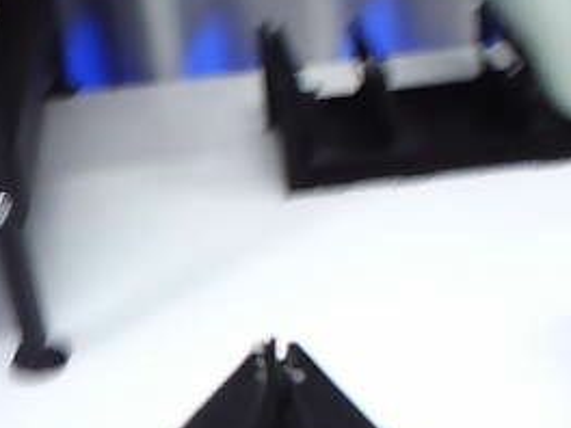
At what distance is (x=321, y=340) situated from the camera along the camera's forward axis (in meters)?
0.480

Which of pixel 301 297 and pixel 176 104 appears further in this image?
pixel 176 104

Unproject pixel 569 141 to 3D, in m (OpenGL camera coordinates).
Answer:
(0.179, 0.046, -0.618)

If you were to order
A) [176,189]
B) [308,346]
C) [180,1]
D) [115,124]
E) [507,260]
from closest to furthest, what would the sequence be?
[308,346], [507,260], [176,189], [115,124], [180,1]

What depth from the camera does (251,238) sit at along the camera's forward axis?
563 mm

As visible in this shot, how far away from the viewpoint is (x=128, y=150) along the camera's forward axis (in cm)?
67.3

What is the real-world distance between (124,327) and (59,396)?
0.179 feet

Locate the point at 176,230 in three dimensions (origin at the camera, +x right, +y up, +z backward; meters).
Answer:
(-0.064, -0.010, -0.578)

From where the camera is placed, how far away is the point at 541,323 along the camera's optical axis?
48.1 centimetres

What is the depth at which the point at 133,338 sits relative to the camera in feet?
1.611

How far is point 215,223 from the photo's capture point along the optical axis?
1.902ft

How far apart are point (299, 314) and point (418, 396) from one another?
83 millimetres

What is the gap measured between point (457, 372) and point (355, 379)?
0.046 meters

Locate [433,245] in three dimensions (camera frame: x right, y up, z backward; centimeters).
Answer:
(8.2, -1.7, -54.7)

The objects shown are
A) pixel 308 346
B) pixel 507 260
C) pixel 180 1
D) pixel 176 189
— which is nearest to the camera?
pixel 308 346

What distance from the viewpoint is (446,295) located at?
0.506 metres

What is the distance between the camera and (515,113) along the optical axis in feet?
2.074

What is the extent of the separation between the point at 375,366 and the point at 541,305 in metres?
0.095

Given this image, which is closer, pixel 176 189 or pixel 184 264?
pixel 184 264

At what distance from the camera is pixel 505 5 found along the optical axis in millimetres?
578

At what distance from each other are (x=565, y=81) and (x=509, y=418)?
9.46 inches

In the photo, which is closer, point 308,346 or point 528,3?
point 308,346

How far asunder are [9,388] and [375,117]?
0.985 feet
